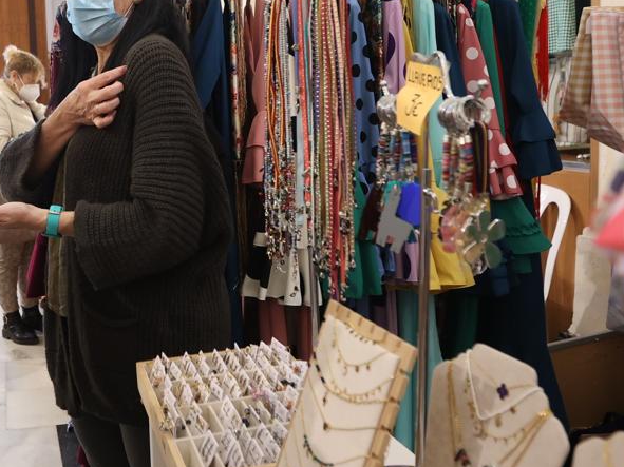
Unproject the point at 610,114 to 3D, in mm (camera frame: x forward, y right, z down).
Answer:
(2072, 698, -292)

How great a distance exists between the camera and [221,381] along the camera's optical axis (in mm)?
1250

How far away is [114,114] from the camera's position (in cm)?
150

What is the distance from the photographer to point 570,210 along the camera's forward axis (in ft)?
10.8

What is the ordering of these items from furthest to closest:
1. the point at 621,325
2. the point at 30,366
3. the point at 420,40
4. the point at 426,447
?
1. the point at 30,366
2. the point at 621,325
3. the point at 420,40
4. the point at 426,447

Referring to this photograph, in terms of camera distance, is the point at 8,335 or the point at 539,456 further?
the point at 8,335

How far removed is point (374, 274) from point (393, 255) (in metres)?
0.07

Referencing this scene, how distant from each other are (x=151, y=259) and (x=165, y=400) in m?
0.33

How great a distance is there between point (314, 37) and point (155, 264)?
3.15 feet

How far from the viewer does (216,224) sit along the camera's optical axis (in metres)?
1.55

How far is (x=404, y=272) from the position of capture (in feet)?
7.63

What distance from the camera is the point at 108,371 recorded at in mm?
1547

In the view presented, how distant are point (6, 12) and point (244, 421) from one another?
9.67 m

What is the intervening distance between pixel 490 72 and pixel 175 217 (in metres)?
1.32

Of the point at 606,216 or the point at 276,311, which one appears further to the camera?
the point at 276,311

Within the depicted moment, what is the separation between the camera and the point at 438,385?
0.87m

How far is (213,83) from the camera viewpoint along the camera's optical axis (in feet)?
7.24

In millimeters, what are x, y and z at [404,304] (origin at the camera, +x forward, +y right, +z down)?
(2492, 263, 210)

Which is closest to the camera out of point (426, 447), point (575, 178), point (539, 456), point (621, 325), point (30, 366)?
point (539, 456)

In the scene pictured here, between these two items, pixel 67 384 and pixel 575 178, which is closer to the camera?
pixel 67 384

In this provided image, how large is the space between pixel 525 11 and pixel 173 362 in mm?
1859

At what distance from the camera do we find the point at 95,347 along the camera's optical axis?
60.9 inches

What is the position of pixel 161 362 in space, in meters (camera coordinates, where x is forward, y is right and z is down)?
(1.33, -0.26, 0.22)
